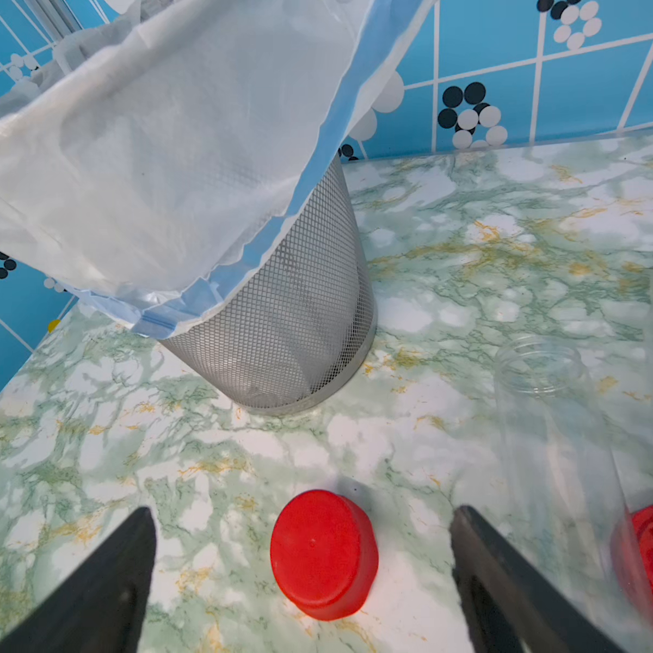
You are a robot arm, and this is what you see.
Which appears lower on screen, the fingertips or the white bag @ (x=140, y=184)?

The fingertips.

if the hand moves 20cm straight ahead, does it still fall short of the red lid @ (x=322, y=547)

No.

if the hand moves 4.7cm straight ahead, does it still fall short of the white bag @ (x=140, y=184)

Yes.

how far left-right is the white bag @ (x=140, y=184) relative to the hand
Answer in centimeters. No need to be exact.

left: 6

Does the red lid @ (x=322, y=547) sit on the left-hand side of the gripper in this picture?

No.

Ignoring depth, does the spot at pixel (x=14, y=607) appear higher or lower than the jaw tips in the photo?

Lower.

